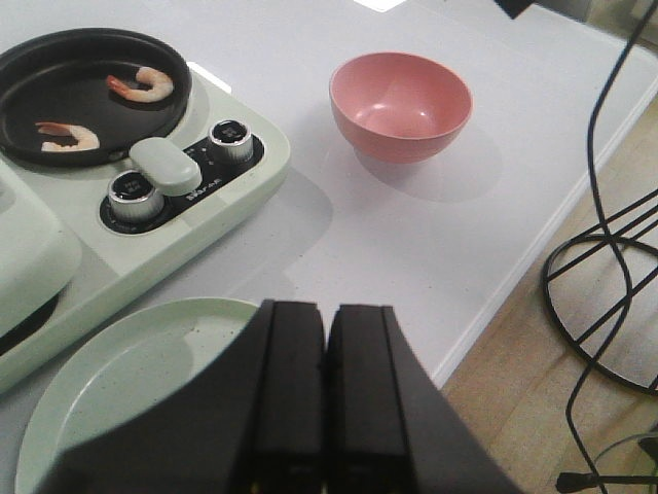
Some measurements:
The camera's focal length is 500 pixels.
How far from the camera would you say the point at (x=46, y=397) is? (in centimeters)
30.7 centimetres or so.
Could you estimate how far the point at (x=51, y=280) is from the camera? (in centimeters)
It's about 28.1 centimetres away.
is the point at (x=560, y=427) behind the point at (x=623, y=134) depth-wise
yes
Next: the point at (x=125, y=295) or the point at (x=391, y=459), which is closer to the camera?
The point at (x=391, y=459) is closer.
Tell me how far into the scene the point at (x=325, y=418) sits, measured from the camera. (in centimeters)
8.7 centimetres from the camera.
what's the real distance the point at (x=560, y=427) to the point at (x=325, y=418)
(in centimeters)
Around 125.5 centimetres.
